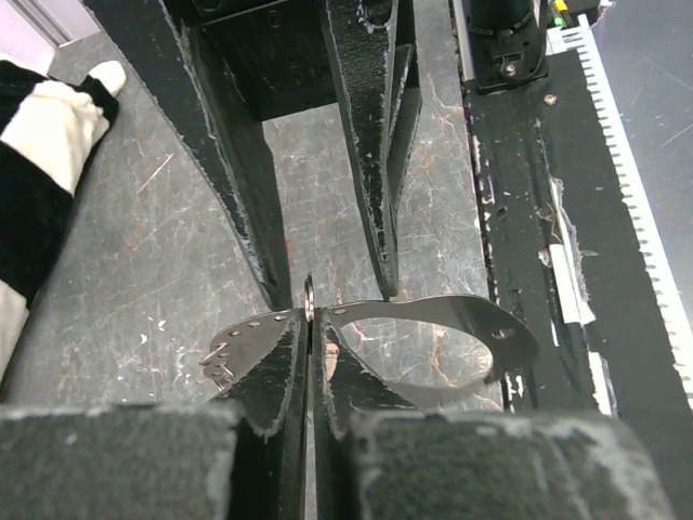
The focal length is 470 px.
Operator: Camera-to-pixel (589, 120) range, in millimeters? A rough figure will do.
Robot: 445 mm
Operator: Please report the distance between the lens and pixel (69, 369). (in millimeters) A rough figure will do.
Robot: 494 mm
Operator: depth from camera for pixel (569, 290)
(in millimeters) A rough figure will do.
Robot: 383 mm
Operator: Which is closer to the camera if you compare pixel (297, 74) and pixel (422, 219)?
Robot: Pixel (297, 74)
